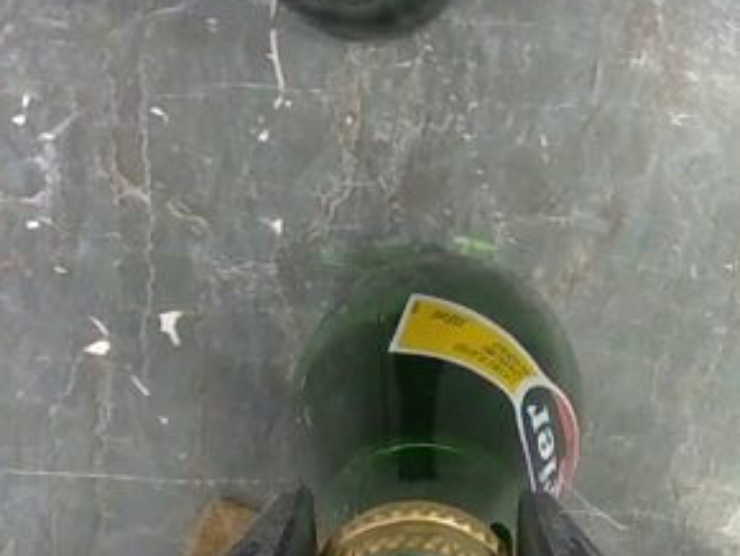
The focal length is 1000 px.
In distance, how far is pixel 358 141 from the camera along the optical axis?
11.68 inches

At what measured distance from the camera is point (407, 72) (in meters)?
0.292

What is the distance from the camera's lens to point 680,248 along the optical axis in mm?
286

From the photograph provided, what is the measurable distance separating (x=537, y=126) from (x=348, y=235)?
6.4 cm

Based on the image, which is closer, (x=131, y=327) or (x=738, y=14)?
(x=738, y=14)

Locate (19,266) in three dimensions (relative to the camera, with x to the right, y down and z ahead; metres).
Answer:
(-0.109, -0.003, 0.318)

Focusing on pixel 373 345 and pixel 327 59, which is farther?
pixel 327 59

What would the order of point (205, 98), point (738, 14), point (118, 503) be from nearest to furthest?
point (738, 14) < point (205, 98) < point (118, 503)

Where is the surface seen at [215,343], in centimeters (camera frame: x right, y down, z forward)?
(-4.7, 2.1, 31.2)

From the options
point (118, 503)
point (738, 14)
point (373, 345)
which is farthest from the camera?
point (118, 503)

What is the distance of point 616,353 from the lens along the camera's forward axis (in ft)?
0.962

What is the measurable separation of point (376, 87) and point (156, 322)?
98 mm

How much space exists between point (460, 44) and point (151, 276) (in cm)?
11.6

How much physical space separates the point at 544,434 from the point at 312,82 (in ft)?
0.481

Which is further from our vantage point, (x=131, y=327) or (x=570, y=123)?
(x=131, y=327)

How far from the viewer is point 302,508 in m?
0.138

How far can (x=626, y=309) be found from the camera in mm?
291

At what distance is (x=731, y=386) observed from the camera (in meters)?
0.289

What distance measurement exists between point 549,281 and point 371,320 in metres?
0.105

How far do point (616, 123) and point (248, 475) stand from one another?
0.156m

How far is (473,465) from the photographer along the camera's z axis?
16.1 cm

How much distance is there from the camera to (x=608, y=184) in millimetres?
287

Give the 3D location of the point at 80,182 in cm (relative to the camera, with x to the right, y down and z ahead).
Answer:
(-8.7, -2.8, 31.1)
